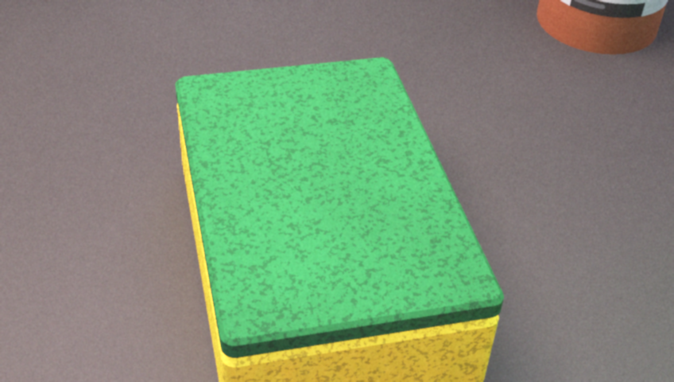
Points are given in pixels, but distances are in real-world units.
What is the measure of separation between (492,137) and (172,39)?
117mm

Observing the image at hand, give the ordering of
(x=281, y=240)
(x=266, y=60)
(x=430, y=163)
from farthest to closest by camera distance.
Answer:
(x=266, y=60)
(x=430, y=163)
(x=281, y=240)

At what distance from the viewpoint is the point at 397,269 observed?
205mm

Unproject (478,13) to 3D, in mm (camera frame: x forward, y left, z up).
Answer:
(347, -53, 66)

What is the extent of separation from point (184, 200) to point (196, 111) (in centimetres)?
3.2

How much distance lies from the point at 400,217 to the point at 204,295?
56 millimetres

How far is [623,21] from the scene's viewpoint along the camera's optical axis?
0.321 metres

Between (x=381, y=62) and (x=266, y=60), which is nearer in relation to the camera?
(x=381, y=62)

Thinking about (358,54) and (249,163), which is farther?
(358,54)

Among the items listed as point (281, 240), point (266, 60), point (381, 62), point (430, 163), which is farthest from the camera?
point (266, 60)

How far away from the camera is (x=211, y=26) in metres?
0.333

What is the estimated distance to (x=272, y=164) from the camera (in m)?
0.229

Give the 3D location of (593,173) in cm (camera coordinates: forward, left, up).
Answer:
(28.1, -7.8, 0.5)

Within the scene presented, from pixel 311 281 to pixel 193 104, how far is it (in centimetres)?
7.0

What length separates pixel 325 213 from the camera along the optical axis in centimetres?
21.7

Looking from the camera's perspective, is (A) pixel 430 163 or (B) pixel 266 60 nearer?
(A) pixel 430 163

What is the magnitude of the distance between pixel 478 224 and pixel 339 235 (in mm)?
64

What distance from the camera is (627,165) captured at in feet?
0.933

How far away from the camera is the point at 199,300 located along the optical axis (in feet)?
0.779

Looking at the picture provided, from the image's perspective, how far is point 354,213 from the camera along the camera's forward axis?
0.713ft

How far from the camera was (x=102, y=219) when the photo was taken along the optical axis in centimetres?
25.8

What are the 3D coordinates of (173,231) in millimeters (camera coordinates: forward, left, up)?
(255, 45, -11)

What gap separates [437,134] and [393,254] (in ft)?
0.300
